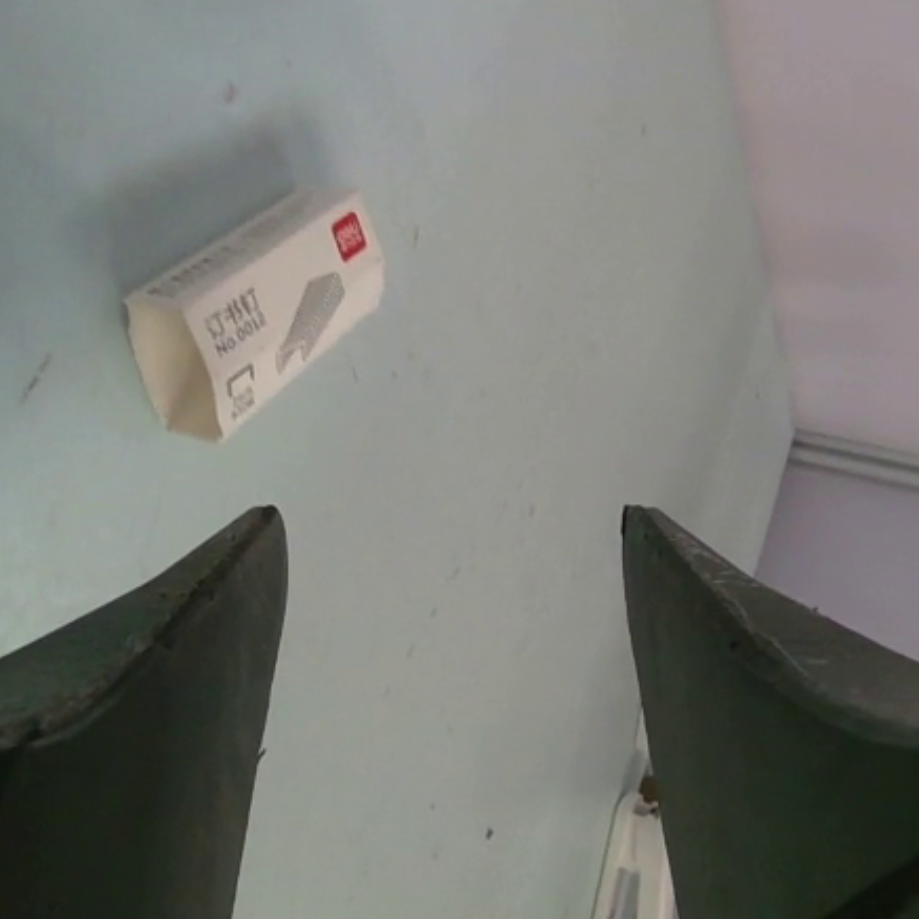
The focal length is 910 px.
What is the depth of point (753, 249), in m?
0.58
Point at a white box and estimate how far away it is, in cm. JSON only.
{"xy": [257, 312], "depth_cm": 16.7}
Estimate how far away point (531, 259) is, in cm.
30.2
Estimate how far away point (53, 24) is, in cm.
14.0
